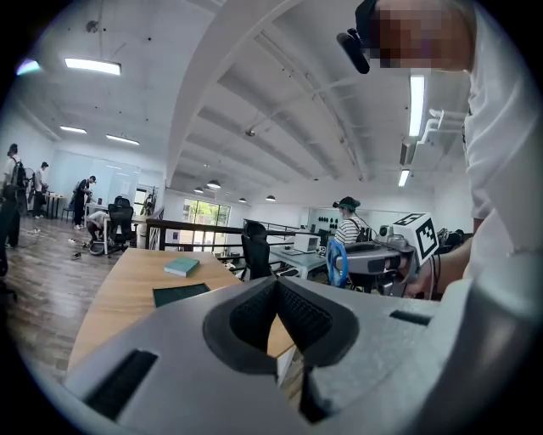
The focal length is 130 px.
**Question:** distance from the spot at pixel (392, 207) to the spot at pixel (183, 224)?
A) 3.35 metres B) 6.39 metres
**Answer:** B)

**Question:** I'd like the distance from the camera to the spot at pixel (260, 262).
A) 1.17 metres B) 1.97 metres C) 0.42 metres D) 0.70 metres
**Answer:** A)

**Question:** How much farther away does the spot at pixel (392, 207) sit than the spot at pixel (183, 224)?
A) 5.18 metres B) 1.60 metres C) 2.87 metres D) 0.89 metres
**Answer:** C)

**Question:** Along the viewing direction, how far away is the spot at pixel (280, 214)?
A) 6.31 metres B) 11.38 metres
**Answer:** A)

